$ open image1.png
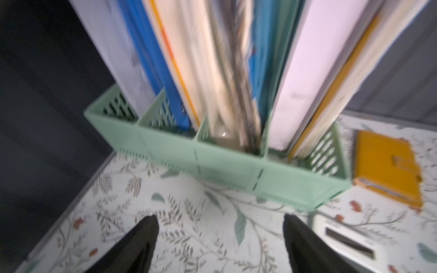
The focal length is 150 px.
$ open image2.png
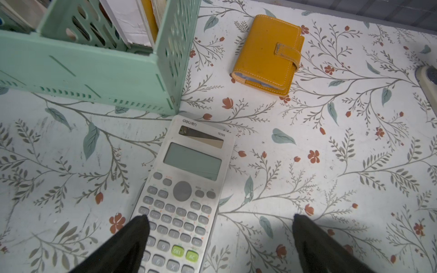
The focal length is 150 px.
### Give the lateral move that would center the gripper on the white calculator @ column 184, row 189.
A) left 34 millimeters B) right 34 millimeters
A

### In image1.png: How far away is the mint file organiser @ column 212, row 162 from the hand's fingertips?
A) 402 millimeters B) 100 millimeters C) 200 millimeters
B

